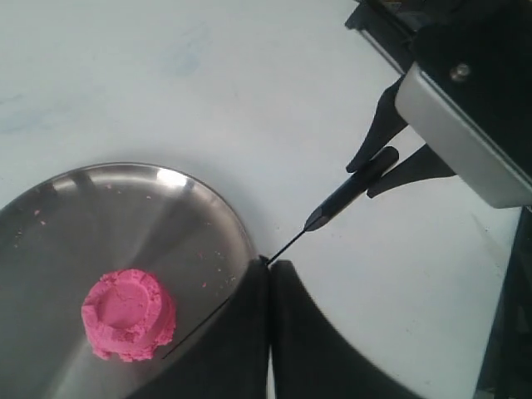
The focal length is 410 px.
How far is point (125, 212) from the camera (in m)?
0.426
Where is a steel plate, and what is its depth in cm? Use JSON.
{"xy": [95, 220], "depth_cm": 41.6}
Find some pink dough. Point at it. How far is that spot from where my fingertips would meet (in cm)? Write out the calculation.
Where the fingertips would meet: pixel (271, 290), depth ≈ 12.0 cm
Pink dough: pixel (128, 311), depth ≈ 34.3 cm
Forward = object depth - fingertip depth = 34.3 - 12.0 = 22.3 cm
Right of the fingertips ≈ -11.6 cm
Down from the fingertips ≈ 7.7 cm
Distance = sqrt(forward^2 + right^2 + down^2) = sqrt(22.3^2 + (-11.6)^2 + 7.7^2) = 26.3 cm
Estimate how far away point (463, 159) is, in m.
0.155
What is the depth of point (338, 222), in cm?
46.3
